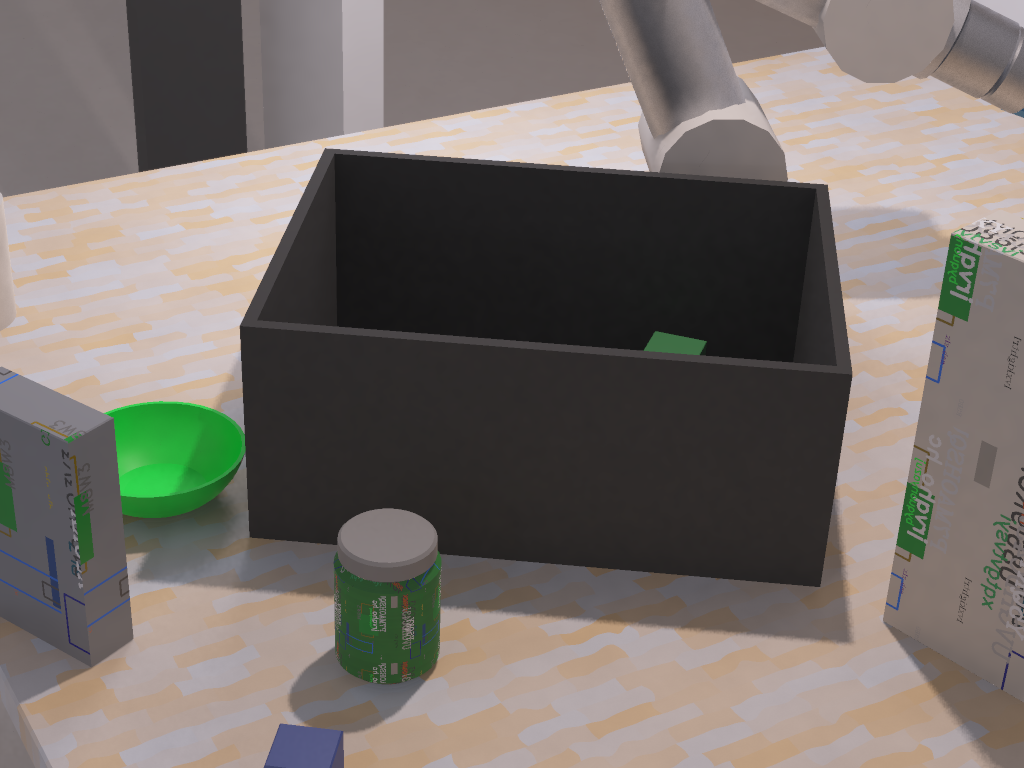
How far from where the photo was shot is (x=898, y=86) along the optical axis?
2.080 meters

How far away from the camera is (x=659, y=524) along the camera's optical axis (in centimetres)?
122.8

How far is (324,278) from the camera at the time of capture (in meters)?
1.430

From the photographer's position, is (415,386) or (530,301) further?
(530,301)

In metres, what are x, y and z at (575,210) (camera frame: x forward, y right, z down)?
(1.434, 0.051, -0.138)

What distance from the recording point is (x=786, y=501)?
120.8 cm

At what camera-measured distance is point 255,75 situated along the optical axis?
12.930 ft

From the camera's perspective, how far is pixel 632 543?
1238 millimetres

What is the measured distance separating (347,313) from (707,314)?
29.9cm

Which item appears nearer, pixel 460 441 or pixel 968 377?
pixel 968 377

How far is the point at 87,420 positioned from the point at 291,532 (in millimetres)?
227

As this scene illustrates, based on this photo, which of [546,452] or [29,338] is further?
[29,338]

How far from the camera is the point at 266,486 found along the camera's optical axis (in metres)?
1.244

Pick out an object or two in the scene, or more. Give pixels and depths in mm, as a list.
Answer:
- box (61,522): 1091 mm
- jar (387,596): 1093 mm

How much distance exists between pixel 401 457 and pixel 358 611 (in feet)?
0.486

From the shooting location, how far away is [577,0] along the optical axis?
175.53 inches

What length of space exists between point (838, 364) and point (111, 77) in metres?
3.012

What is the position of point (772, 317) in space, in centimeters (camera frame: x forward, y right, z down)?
(146.5, 21.2, -5.4)
